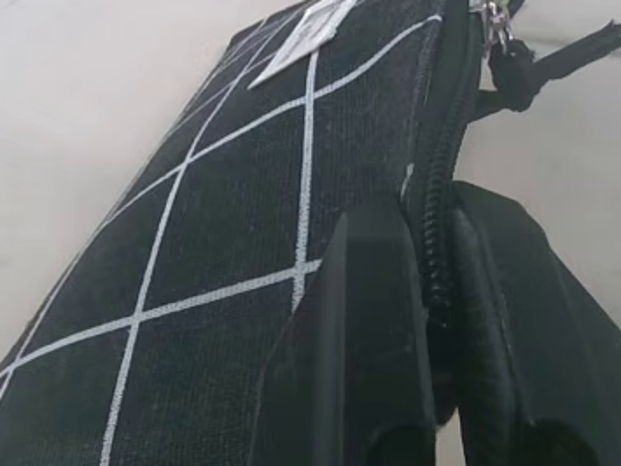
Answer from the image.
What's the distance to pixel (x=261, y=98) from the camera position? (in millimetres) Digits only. 170
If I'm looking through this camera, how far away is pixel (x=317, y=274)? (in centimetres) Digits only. 7.4
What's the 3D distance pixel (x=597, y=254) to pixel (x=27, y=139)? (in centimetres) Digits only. 21.1
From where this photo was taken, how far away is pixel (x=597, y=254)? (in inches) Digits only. 7.7
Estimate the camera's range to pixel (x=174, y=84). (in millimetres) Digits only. 289
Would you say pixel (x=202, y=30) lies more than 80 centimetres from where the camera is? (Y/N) N
